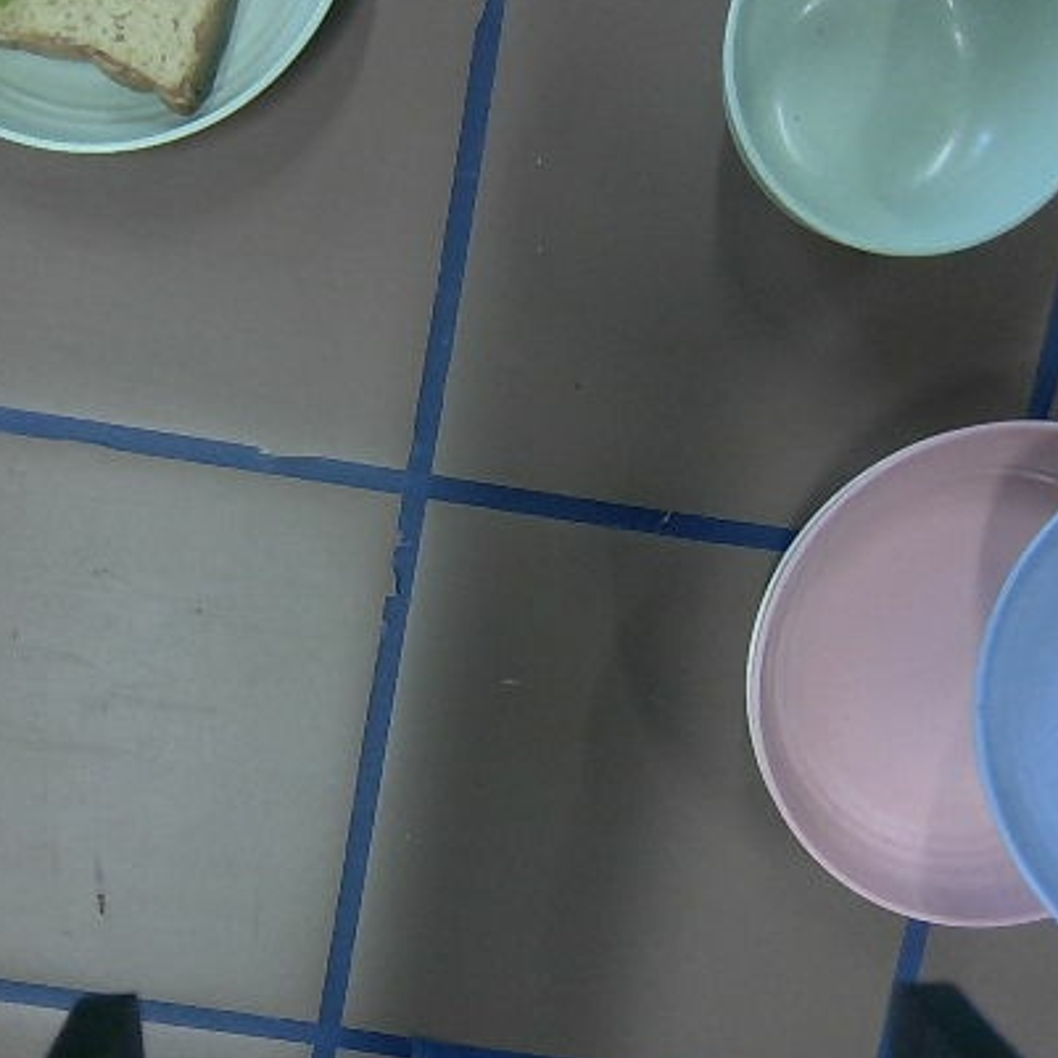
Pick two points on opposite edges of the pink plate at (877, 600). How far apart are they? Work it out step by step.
Real size ≈ 19.1 cm
Edges: (874, 902), (966, 428)
Size in the image = √((966 − 874)² + (902 − 428)²) = 483 px
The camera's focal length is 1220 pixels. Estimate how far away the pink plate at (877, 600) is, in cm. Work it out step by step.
Depth = focal length × real size ÷ size in the image = 1220 × 19.1 ÷ 483 = 48.2 cm
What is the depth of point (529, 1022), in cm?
52.5
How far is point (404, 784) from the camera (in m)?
0.509
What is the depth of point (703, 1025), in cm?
52.6
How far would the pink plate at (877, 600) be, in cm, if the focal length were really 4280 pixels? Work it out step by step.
Depth = focal length × real size ÷ size in the image = 4280 × 19.1 ÷ 483 = 169.3 cm
